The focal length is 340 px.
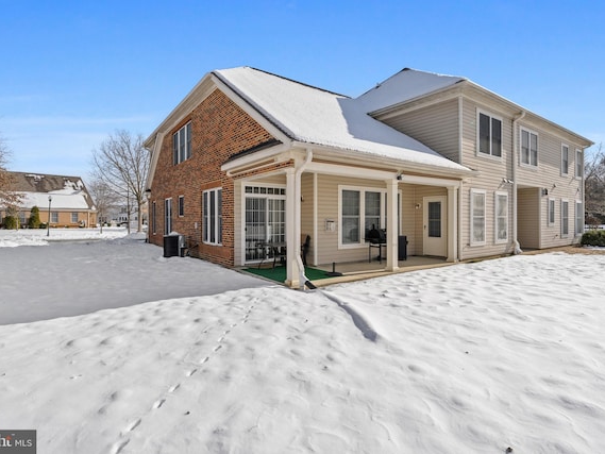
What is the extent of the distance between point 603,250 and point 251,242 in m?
14.7

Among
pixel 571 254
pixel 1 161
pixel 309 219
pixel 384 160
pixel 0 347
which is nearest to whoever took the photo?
pixel 0 347

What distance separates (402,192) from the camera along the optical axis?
40.0ft

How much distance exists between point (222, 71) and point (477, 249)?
10.2 metres

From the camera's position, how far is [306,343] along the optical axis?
402 cm

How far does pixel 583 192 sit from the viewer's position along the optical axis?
59.2 feet

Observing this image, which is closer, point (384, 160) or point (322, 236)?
point (384, 160)

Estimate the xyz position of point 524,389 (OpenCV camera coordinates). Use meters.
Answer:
(1.94, 1.42, 2.95)

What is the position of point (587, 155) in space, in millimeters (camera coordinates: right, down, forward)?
(28180, -7050, 33490)

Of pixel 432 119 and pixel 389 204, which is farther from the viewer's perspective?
pixel 432 119

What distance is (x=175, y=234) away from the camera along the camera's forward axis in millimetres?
12202

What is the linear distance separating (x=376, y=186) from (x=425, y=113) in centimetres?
322

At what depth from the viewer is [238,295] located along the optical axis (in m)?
6.38

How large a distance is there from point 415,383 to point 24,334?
187 inches

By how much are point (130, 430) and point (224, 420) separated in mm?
664

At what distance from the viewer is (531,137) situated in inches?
547

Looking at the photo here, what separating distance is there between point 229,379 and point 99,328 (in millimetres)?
2474

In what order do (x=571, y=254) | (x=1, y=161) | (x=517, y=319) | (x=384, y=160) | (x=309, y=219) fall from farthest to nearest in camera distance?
(x=1, y=161) > (x=571, y=254) > (x=309, y=219) > (x=384, y=160) > (x=517, y=319)

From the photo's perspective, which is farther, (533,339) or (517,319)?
(517,319)

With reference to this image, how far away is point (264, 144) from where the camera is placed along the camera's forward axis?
798cm

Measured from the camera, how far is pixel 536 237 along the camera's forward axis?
14689 millimetres

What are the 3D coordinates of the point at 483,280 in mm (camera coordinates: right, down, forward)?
(4083, 1200, 7654)

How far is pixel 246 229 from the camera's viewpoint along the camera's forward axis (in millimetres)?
9987
